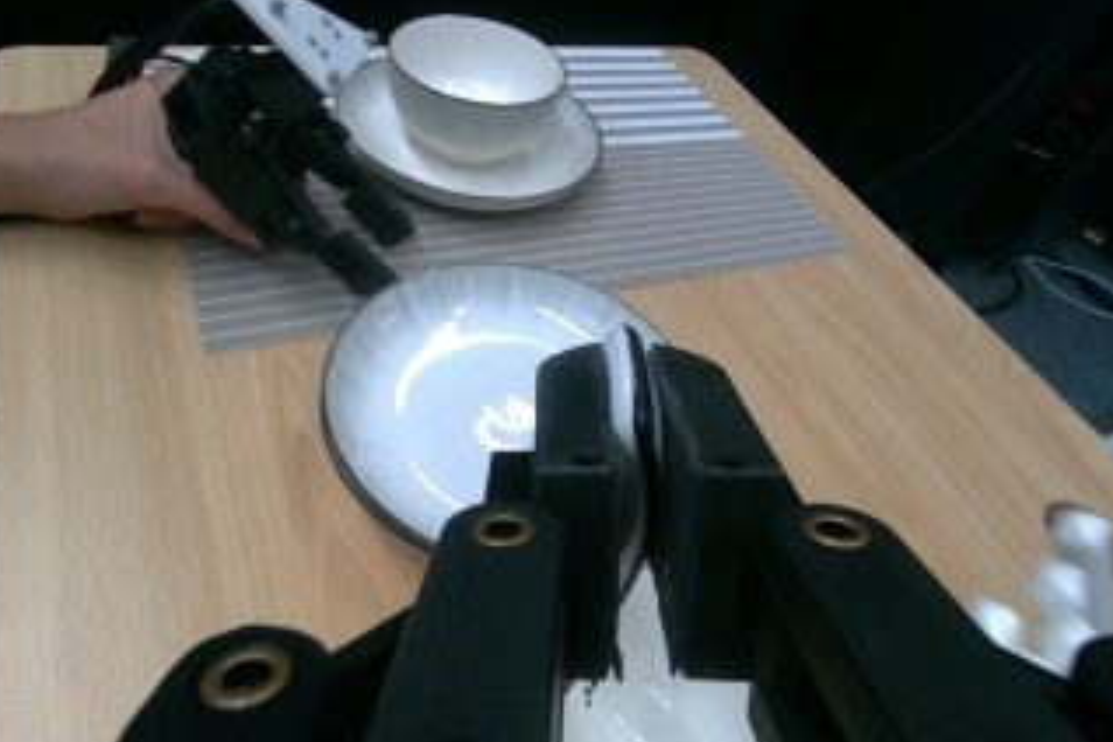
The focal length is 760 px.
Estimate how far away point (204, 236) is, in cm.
43.0
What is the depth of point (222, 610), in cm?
29.7
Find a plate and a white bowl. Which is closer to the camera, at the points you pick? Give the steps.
Plate: pixel (439, 351), depth ≈ 39.0 cm
White bowl: pixel (474, 71), depth ≈ 53.0 cm
Comparison: 39.0 < 53.0
Answer: plate
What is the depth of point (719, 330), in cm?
47.4
